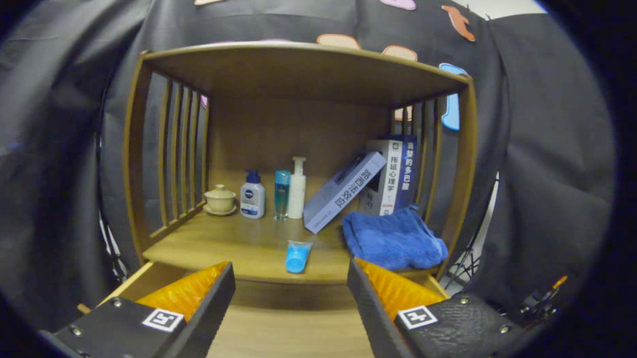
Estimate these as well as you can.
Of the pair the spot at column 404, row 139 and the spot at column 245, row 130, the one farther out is the spot at column 245, row 130.
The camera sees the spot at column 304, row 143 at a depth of 24.7 inches.
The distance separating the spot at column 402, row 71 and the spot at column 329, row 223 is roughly 17.1 inches.
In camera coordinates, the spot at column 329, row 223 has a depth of 22.4 inches.
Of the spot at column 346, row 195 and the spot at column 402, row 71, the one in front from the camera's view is the spot at column 402, row 71.
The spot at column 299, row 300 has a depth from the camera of 15.9 inches.
